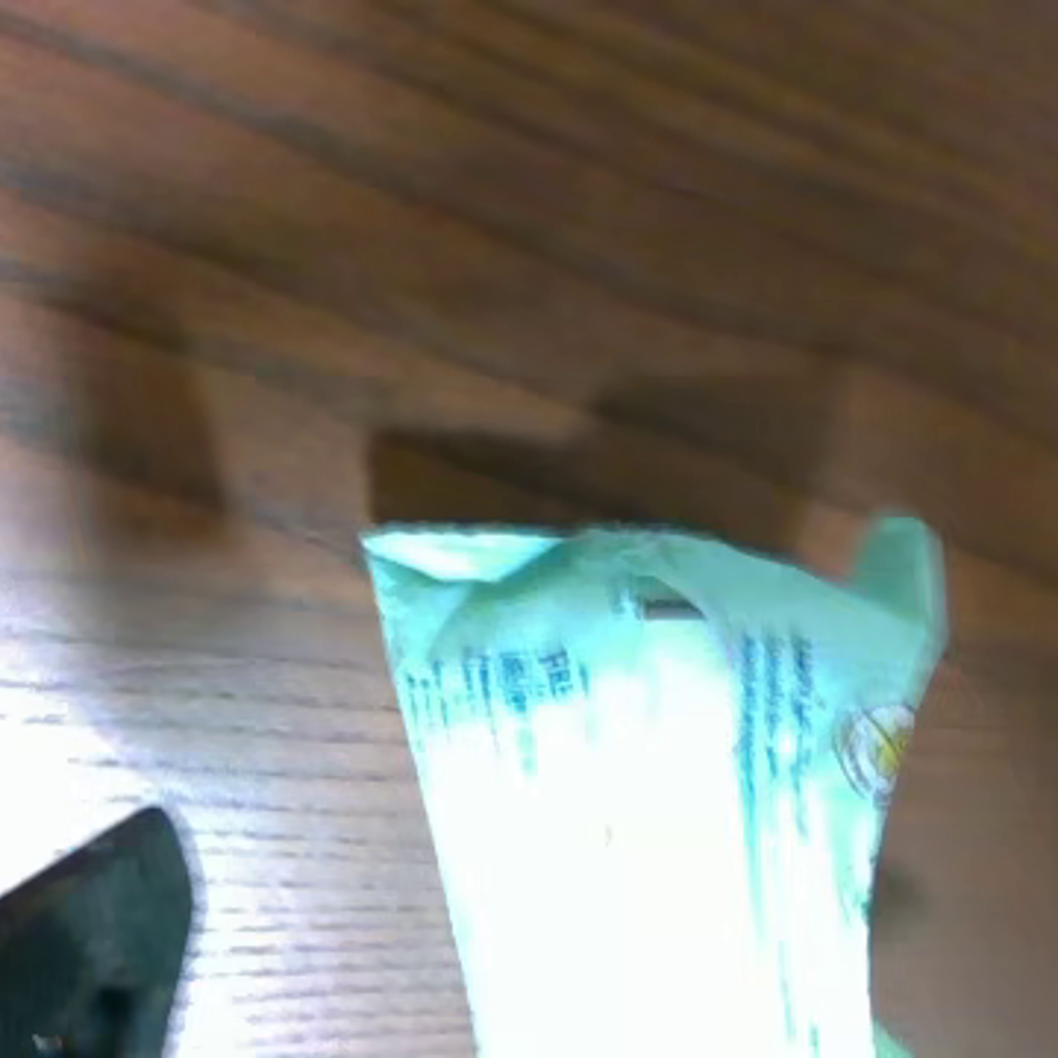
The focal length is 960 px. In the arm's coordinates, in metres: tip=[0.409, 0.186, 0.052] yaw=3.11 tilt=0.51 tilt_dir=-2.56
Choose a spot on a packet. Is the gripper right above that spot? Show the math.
Packet: pixel (662, 692)
Spot straight below the gripper: (516, 755)
Offset right in the picture ≈ 0.017 m
Offset up in the picture ≈ 0.009 m
Picture right, in the arm's axes = (cos(yaw), sin(yaw)) = (cos(3.11), sin(3.11)) = (-1.000, 0.032)
Picture up, in the arm's axes = (-sin(yaw), cos(yaw)) = (-0.032, -1.000)
Move = offset right · picture right + offset up · picture up = 0.017 · (-1.000, 0.032) + 0.009 · (-0.032, -1.000) = (-0.017, -0.008) m
New position = tip + move = (0.409, 0.186) + (-0.017, -0.008) = (0.392, 0.178) m
Length of the move = √((-0.017)² + (-0.008)²) = 0.019 m
Lined up (within 0.02 m)? 0.019 < 0.02, so yes
